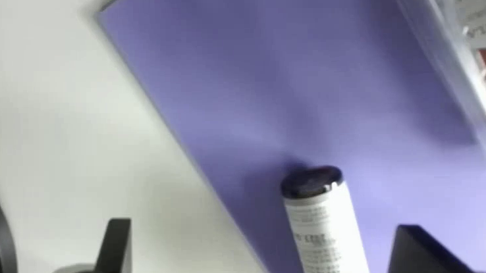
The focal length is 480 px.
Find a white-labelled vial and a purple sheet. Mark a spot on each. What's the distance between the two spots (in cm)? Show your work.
White-labelled vial: at (332, 254), depth ≈ 18.0 cm
Purple sheet: at (211, 63), depth ≈ 18.2 cm
Difference across the image ≈ 8.5 cm
Depth difference = 18.2 − 18.0 = 0.2 cm
Total distance = √(difference across the image² + depth difference²) = √(8.5² + 0.2²) = 8.5 cm
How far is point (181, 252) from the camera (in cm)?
20.6
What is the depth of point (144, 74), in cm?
18.4
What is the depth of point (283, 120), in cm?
18.6
